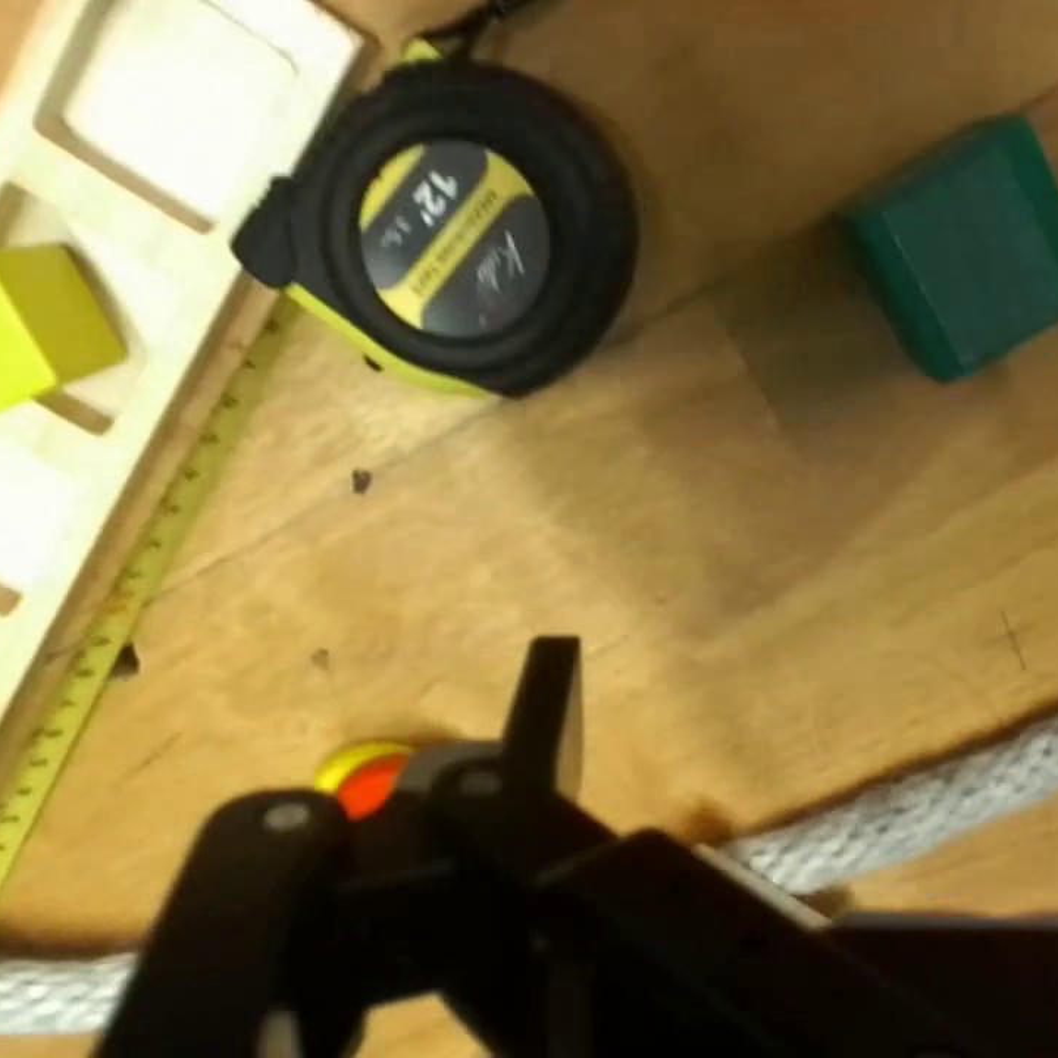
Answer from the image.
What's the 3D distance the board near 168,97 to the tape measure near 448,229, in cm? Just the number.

7.2

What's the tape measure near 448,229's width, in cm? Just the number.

6.5

